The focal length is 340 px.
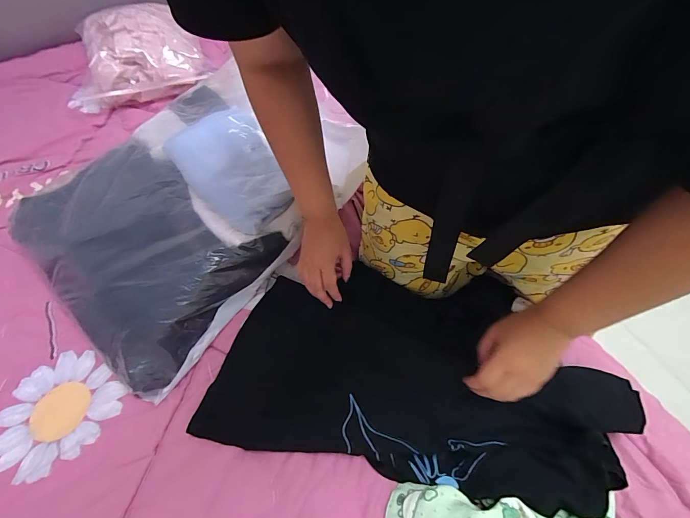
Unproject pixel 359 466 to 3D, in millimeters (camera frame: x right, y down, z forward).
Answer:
(20, 292, 466)

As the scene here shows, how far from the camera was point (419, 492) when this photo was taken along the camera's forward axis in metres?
0.424

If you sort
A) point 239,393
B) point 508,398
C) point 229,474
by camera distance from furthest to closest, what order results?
point 239,393, point 229,474, point 508,398

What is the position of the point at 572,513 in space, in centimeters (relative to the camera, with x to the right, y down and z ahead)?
(27.8, 31.2, 40.6)

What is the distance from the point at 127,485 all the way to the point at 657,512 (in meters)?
0.703

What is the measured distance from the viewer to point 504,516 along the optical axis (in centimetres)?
39.0

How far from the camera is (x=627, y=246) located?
0.313 meters

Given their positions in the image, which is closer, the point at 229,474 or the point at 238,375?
the point at 229,474

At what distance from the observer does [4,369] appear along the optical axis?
0.527 m

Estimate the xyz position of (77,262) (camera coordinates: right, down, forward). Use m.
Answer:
(-0.418, 0.007, 0.527)

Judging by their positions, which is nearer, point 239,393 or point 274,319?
point 239,393

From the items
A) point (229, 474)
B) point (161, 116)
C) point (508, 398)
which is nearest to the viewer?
point (508, 398)

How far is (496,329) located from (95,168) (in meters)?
0.736

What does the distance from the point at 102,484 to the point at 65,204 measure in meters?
0.459

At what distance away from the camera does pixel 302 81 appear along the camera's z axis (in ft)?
1.362

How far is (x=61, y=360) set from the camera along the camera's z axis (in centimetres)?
53.6

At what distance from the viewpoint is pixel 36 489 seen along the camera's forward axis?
0.439 metres

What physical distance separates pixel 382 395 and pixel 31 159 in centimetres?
88.4

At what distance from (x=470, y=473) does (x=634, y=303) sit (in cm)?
29.6

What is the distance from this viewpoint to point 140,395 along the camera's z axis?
1.597 feet

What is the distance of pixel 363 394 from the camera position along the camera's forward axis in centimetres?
50.1

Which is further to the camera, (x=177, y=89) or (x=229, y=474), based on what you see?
(x=177, y=89)

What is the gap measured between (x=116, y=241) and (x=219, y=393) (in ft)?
0.929
